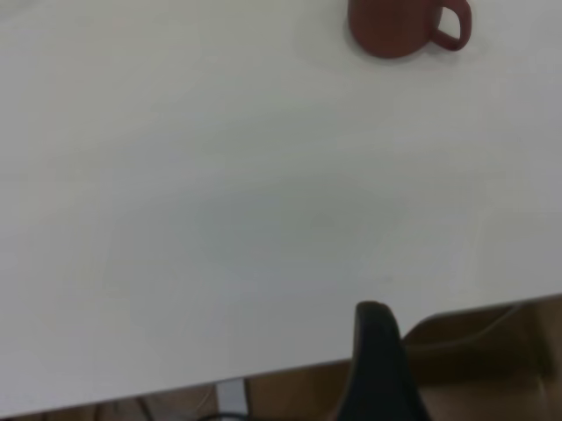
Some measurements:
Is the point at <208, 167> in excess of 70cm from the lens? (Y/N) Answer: N.
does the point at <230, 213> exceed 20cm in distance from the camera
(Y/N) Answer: Y.
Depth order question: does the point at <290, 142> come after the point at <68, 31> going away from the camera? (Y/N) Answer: N.
